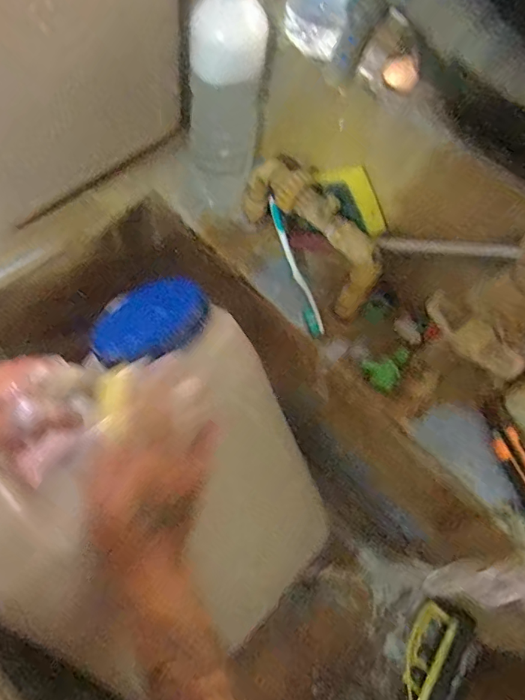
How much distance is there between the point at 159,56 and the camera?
1.774 ft

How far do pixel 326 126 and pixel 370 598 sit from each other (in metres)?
0.62

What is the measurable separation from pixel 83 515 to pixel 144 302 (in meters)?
0.20

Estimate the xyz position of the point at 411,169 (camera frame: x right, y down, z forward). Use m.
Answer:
(0.142, -0.175, 0.469)

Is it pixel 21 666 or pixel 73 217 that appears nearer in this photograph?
pixel 21 666

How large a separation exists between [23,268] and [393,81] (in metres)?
0.45

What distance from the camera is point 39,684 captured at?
0.38 metres

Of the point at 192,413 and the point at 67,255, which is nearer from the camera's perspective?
the point at 192,413

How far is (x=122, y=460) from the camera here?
36.6 cm

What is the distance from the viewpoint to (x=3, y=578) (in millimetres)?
351

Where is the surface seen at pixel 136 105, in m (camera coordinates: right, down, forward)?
(-0.155, -0.299, 0.567)

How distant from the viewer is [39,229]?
563 millimetres

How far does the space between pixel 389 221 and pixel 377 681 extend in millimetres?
600

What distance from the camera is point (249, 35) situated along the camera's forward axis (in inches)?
17.53

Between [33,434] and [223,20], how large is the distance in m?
0.40

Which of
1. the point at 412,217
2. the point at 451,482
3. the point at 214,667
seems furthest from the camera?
the point at 451,482

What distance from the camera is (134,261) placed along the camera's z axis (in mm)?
635

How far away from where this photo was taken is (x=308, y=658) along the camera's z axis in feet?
2.21

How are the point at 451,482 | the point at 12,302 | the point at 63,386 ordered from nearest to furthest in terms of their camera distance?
the point at 63,386 → the point at 12,302 → the point at 451,482

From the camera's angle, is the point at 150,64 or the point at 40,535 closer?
the point at 40,535

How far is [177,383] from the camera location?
1.304 feet

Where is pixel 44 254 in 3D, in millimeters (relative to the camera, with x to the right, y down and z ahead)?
(-267, -118, 561)

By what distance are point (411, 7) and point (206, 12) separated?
23.6 centimetres
